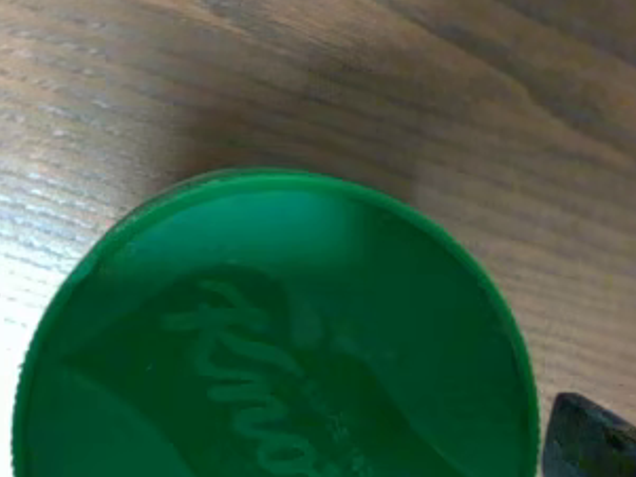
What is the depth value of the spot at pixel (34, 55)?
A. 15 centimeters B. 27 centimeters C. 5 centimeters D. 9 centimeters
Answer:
A.
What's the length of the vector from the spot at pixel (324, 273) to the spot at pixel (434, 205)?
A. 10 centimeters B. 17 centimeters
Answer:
A.
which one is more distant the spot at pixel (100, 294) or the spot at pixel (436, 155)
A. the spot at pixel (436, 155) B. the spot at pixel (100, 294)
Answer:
A.
